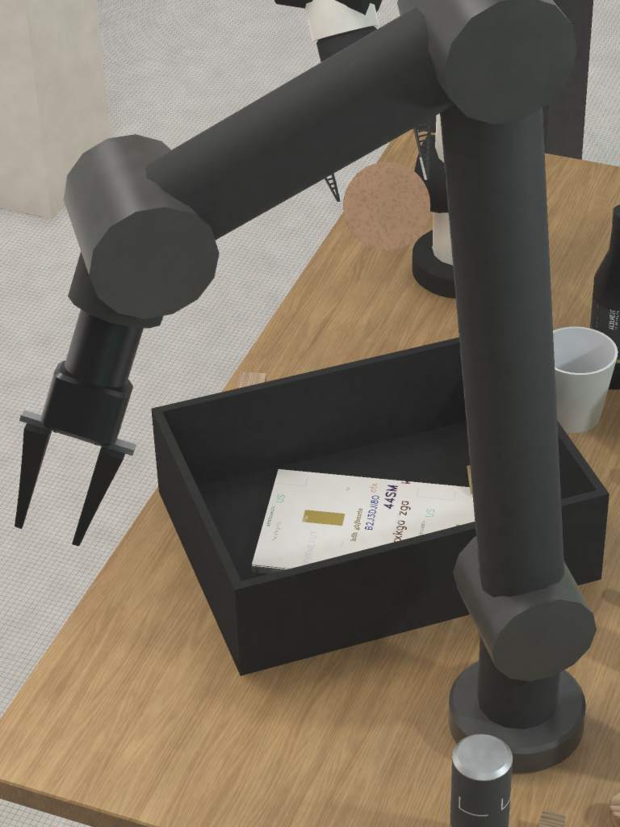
farther from camera: the book at x=349, y=516 or the point at x=198, y=377?

point at x=198, y=377

Depth estimate for the cup at x=582, y=375, please. Give it in centimeters.

225

How far is the coaster at x=387, y=206 to the book at x=349, y=516 in centimeters?

34

What is the distance between the camera and the point at x=210, y=454 in centimeters?

223

The cup at x=582, y=375 is how far from the point at x=615, y=22 in centimeters?

282

Check: the coaster at x=387, y=206 nearer than 300 cm to camera? True or false?

true

Check whether the distance from the camera to the point at x=615, y=22 exceeds 200 cm. True or false?

true

